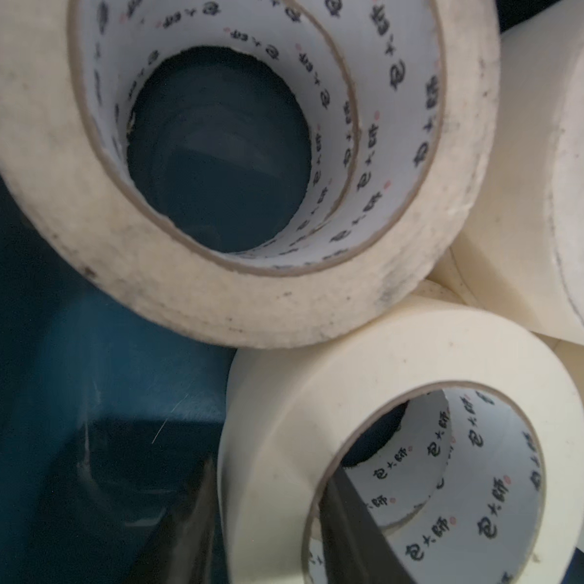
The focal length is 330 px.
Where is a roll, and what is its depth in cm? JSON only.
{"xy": [391, 71], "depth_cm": 8.9}
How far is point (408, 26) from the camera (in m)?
0.080
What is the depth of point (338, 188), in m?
0.115
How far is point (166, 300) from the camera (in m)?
0.067
